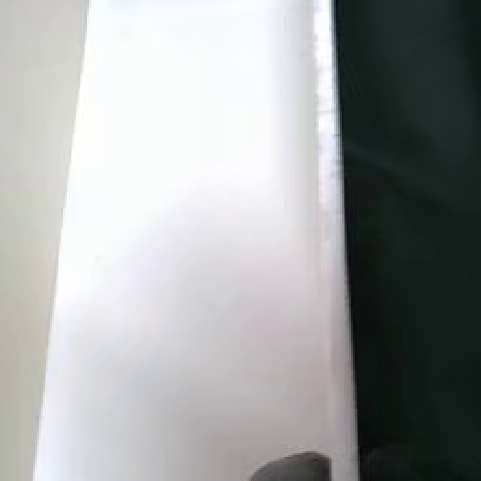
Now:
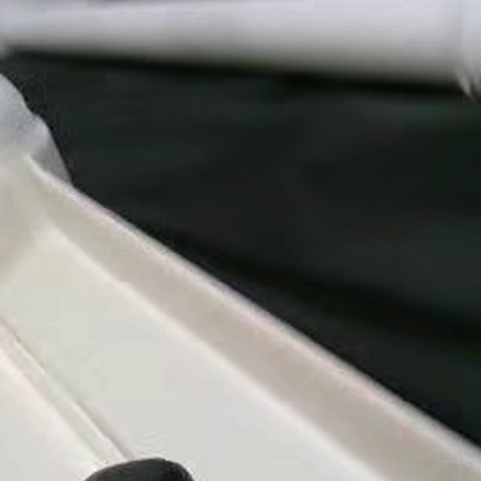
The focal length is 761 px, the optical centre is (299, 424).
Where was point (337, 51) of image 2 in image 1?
out of view
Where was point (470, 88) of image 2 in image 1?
out of view
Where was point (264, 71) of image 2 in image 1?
out of view
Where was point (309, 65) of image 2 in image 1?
out of view
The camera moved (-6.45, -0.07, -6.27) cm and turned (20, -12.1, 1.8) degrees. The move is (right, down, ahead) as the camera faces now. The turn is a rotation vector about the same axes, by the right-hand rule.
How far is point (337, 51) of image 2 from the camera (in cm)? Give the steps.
Same point in image 1: out of view, so can't triangulate
Depth ≈ 35.8 cm
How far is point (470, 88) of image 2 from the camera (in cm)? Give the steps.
Same point in image 1: out of view, so can't triangulate
Depth ≈ 32.1 cm
